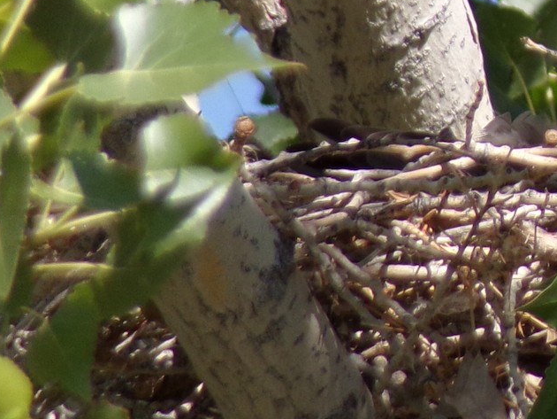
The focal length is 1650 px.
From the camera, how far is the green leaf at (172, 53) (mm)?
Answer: roughly 779 millimetres
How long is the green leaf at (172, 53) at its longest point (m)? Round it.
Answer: roughly 0.09 metres
